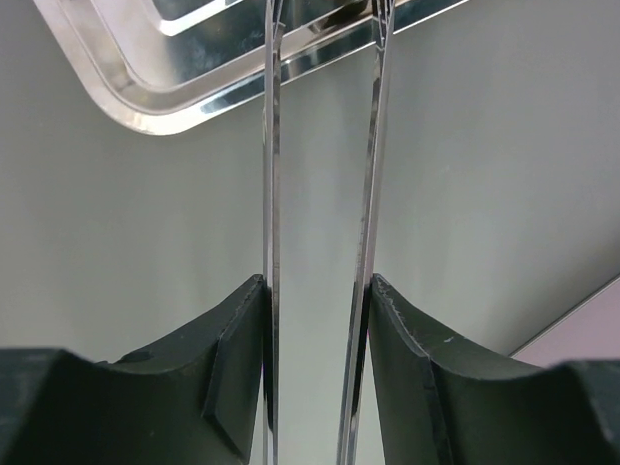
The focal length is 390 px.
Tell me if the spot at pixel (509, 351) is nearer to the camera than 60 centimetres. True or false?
True
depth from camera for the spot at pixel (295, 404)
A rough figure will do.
Around 26 centimetres
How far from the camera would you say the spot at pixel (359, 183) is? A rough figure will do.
Around 20 centimetres
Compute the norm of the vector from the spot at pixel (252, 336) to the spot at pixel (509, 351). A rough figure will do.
Around 19 centimetres
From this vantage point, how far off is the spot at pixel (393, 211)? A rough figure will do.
Around 21 centimetres
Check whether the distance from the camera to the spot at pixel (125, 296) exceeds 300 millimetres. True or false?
False
